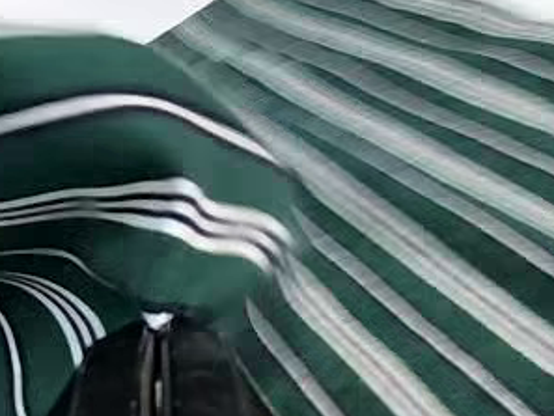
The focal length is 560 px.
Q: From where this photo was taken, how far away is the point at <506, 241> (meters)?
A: Approximately 0.184 meters.
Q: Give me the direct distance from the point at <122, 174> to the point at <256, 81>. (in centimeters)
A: They're about 19.8 centimeters apart.
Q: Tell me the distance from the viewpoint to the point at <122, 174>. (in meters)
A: The camera is 0.100 meters from the point at <122, 174>.
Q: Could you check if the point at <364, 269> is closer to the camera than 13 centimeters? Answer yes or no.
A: No.
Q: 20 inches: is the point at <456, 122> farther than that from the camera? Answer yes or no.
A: No.
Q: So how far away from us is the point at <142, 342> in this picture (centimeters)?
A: I'd estimate 8.2 centimeters.
